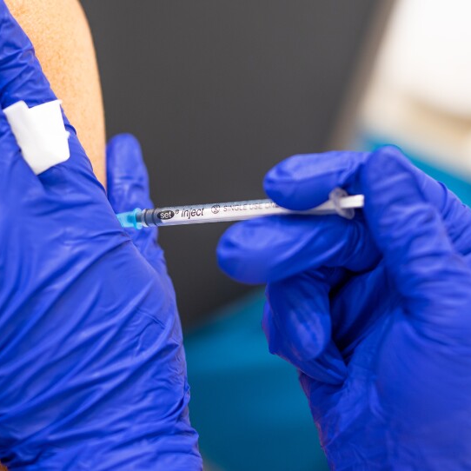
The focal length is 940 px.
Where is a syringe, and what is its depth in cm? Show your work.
Position in the image: (235, 211)
Edge pixels: (118, 218), (363, 202)
Apparent size = √((363 − 118)² + (218 − 202)²) = 246 px
Physical size ≈ 9.3 cm
Distance from the camera = focal length × physical size / apparent size = 940 × 9.3 / 246 = 35.5 cm
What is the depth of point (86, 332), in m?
0.35
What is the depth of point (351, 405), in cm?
35.9
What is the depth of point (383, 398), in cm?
34.4
